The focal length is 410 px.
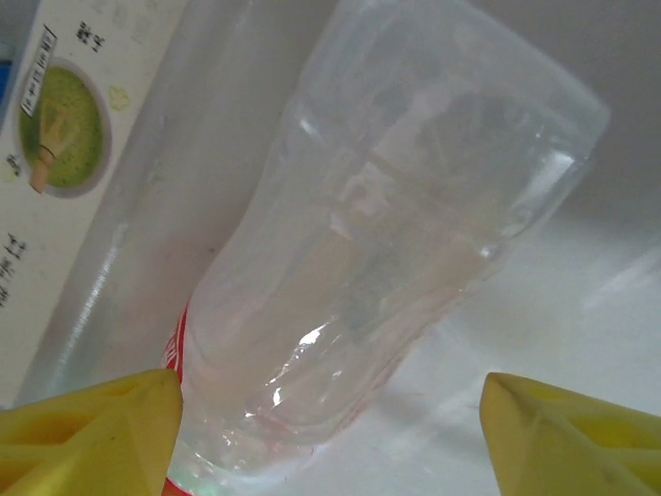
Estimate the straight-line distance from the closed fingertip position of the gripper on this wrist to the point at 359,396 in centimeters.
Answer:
3.8

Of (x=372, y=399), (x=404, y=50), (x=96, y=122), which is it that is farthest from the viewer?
(x=372, y=399)

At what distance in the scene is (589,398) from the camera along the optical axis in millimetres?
78

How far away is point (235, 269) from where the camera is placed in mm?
131

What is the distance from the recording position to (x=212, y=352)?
0.131 m

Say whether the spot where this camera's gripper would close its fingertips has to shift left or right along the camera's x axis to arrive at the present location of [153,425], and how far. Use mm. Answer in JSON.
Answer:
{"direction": "left", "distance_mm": 36}

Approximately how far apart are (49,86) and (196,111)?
0.057m

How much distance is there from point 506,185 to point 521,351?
5.0 centimetres

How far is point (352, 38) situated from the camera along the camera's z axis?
0.368ft

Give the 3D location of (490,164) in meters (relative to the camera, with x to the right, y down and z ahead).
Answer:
(0.042, -0.022, 0.105)

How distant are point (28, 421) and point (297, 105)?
0.098 metres

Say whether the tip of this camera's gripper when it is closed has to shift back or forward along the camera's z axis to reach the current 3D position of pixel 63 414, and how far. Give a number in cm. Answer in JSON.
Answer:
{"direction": "back", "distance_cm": 2.3}

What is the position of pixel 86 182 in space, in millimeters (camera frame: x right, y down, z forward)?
(-55, -15, 91)

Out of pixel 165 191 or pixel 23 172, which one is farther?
pixel 165 191

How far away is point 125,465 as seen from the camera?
6.9 cm

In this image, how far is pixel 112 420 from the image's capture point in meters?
0.068

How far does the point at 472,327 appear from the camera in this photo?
0.400 ft

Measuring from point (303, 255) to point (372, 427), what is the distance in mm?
65

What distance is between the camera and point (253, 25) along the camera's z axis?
130mm

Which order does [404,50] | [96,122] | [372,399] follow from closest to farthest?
[96,122], [404,50], [372,399]

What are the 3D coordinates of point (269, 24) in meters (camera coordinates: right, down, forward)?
(-0.019, -0.071, 0.129)

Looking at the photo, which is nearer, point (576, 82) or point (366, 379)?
point (576, 82)

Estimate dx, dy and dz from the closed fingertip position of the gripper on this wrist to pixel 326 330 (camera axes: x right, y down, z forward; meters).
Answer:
(-0.002, -0.009, 0.029)

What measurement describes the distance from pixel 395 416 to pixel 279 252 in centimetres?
6.7

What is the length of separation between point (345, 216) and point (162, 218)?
0.078 meters

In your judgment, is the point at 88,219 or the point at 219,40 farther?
the point at 219,40

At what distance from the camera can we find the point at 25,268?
9.9cm
